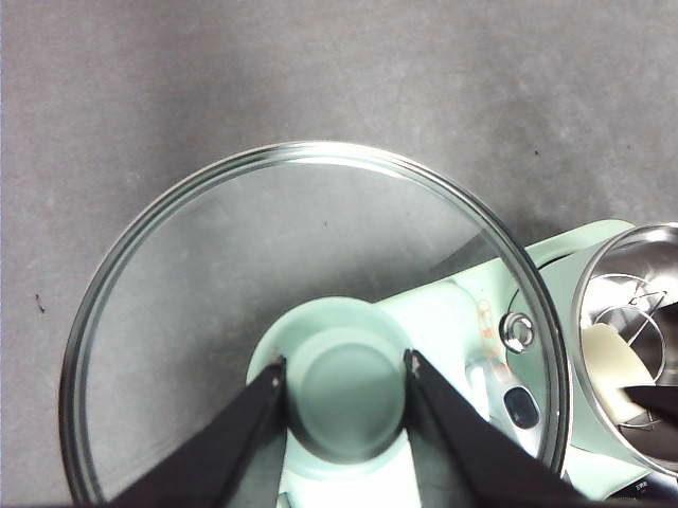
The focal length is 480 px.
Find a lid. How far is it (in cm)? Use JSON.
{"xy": [286, 227], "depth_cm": 42.3}
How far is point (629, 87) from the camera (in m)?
0.514
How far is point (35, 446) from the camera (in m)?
0.354
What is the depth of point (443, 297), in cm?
33.9
